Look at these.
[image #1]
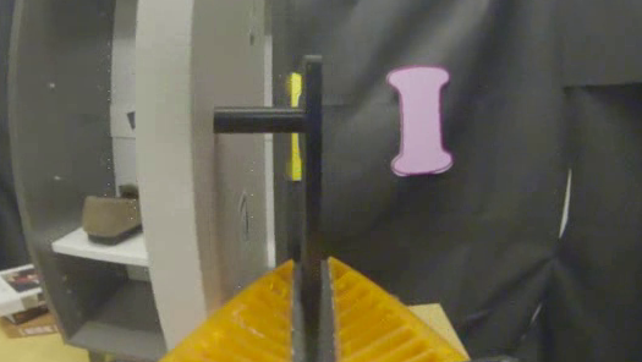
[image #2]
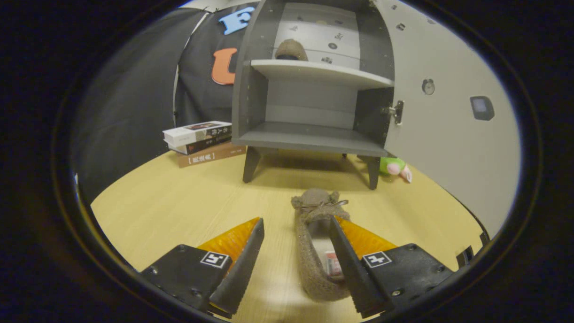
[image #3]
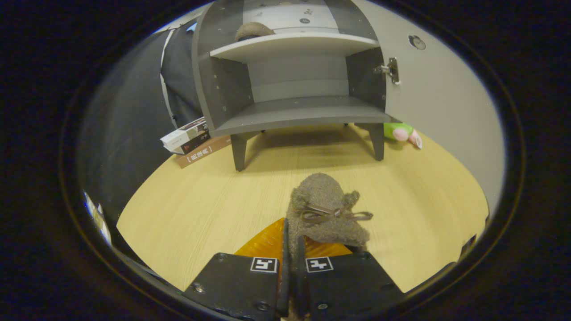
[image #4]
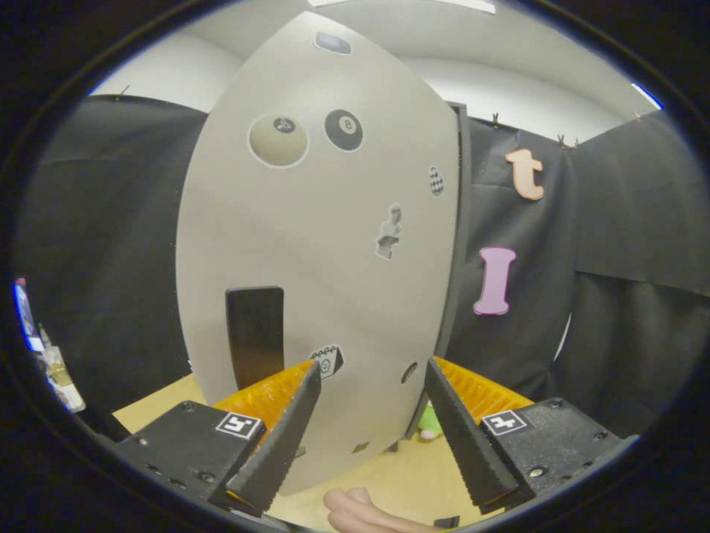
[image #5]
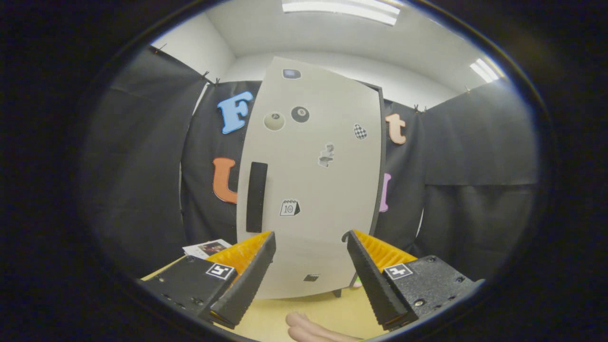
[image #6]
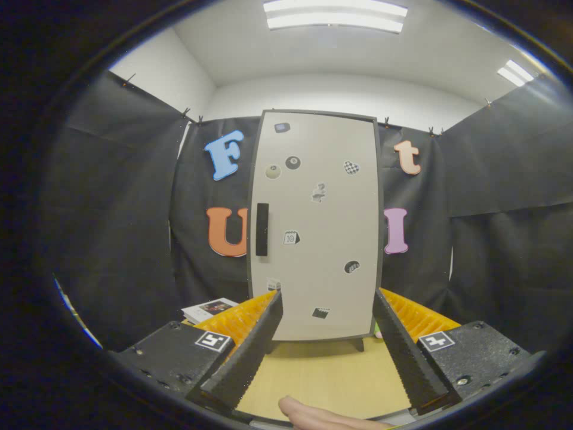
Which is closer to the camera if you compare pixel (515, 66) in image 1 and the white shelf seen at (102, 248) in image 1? The white shelf seen at (102, 248) in image 1 is nearer the lens.
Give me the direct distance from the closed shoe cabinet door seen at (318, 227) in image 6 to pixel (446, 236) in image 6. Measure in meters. Best guess: 1.020m.
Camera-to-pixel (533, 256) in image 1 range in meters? Roughly 1.053m.
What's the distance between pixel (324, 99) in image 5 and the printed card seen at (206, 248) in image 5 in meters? Just about 0.817m.
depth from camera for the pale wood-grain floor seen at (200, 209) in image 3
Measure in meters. That's 0.245m.
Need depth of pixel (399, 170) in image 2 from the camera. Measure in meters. Somewhere near 0.394m.
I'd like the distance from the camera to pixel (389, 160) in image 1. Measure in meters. The camera is 0.984m from pixel (389, 160) in image 1.
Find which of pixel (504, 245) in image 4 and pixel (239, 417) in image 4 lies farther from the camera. Looks like pixel (504, 245) in image 4.
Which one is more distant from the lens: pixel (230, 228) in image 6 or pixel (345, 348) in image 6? Pixel (230, 228) in image 6 sits farther back.
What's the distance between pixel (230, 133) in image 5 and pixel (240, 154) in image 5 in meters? Best guess: 0.182m.
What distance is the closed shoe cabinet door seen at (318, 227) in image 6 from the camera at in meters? Depth: 0.507m.
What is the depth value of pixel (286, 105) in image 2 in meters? Depth: 0.520m.
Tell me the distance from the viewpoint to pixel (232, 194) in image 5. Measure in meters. About 0.845m.
